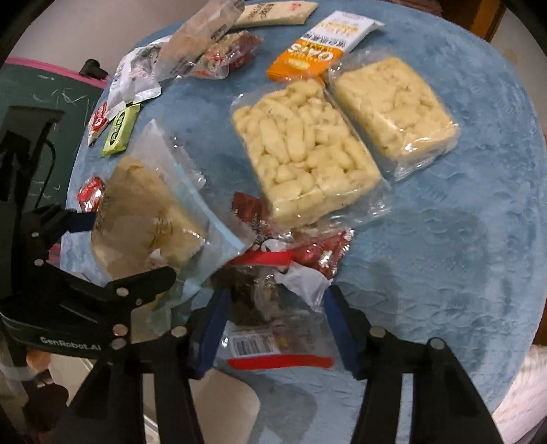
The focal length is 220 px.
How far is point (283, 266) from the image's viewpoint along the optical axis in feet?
0.39

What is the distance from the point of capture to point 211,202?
153 mm

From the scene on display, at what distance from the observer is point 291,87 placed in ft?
0.39

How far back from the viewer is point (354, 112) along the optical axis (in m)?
0.12

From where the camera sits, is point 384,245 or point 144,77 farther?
point 144,77

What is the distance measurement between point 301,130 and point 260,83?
86mm

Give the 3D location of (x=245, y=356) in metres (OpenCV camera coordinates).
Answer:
(-0.021, 0.097, 0.134)

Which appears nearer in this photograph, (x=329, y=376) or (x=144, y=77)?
(x=329, y=376)

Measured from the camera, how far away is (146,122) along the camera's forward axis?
19.0 cm

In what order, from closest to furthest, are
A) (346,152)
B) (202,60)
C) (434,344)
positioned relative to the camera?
(434,344)
(346,152)
(202,60)

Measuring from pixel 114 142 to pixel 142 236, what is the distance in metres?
0.16

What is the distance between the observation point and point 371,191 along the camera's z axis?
11.3 centimetres

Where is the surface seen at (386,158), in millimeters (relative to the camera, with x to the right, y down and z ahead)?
(68, -39, 114)

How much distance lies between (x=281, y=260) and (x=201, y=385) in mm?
106

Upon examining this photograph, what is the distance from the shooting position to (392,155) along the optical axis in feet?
0.35

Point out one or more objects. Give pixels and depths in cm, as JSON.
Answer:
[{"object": "small dark snack packet", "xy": [269, 318], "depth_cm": 12.7}, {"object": "orange oat bar pack", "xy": [311, 57], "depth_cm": 12.6}]

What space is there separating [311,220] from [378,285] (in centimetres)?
5.9

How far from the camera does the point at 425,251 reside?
111mm
